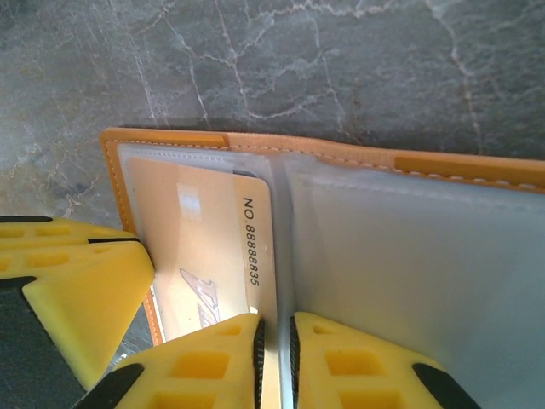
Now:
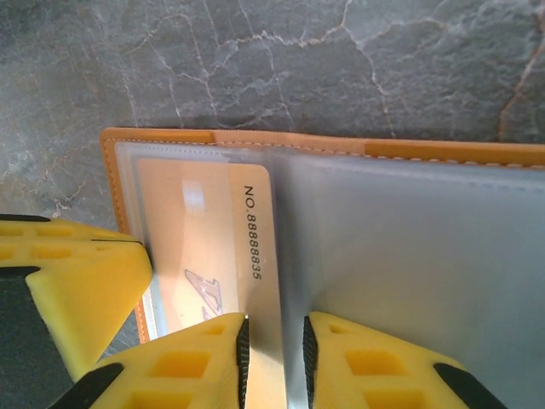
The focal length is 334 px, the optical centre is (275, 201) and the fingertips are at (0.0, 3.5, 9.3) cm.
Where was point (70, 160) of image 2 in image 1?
[81, 154]
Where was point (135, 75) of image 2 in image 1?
[150, 58]
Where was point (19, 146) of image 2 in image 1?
[27, 139]
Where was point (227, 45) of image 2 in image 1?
[261, 19]
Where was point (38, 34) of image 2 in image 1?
[39, 14]
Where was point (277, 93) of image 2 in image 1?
[323, 76]
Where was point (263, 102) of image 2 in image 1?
[305, 87]
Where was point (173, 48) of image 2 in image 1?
[193, 24]
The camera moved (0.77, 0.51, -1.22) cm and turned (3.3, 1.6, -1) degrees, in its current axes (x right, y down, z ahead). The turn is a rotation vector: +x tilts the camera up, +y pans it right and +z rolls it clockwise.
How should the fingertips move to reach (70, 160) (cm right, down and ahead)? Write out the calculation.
Same point in image 1: (81, 154)
Lens distortion: small
With the camera's turn undone = (81, 154) rotated by (-3.3, -1.6, 1) degrees = (70, 169)
Shift in y = 169 − 160 = 9 px, too small to triangulate
Depth ≈ 14.5 cm
Right of the camera = (x − centre x) × depth / focal length = (70 − 275) × 14.5 / 334 = -8.9 cm
Down from the camera = (y − centre y) × depth / focal length = (160 − 201) × 14.5 / 334 = -1.8 cm
From the fingertips = (right, down, depth) − fingertips = (-8.9, -1.8, 14.5) − (0.0, 3.5, 9.3) = (-8.9, -5.3, 5.2) cm
Would the fingertips close on that exact spot? no
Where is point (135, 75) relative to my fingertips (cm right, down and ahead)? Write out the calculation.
Same point in image 1: (150, 58)
Lens distortion: small
With the camera's turn undone = (150, 58) rotated by (-3.3, -1.6, 1) degrees = (145, 77)
Shift in x = 145 − 135 = 10 px
Pixels from centre = 145 − 275 = -130 px
Depth = (focal length × move right − pixels from centre × move ahead) / shift = (334 × 0.77 − (-130) × (-1.22)) / 10 = (257.18 − 158.6) / 10 = 98.58 / 10 = 9.9 cm
Right of the camera = (x − centre x) × depth / focal length = (135 − 275) × 9.9 / 334 = -4.1 cm
Down from the camera = (y − centre y) × depth / focal length = (75 − 201) × 9.9 / 334 = -3.7 cm
From the fingertips = (right, down, depth) − fingertips = (-4.1, -3.7, 9.9) − (0.0, 3.5, 9.3) = (-4.1, -7.2, 0.6) cm
Would the fingertips close on that exact spot? no
